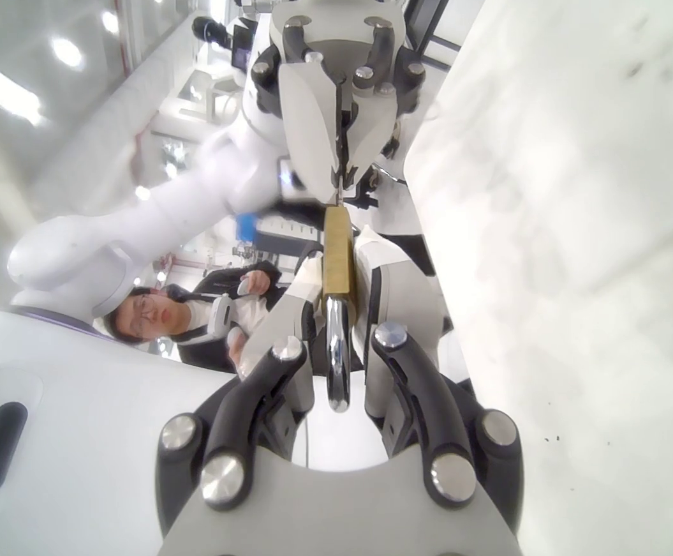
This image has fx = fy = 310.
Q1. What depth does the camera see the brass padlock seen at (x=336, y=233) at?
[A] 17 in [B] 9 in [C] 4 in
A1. C

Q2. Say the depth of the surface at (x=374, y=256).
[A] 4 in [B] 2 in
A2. A

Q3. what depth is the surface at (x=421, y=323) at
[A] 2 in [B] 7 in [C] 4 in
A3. C

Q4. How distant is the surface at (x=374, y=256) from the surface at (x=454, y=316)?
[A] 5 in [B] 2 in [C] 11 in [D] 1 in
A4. C

